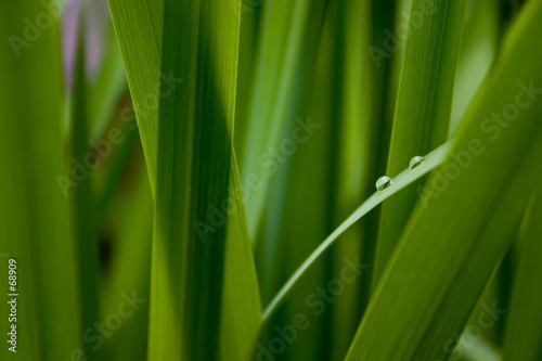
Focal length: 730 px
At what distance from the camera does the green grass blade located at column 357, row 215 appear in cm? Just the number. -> 24.1
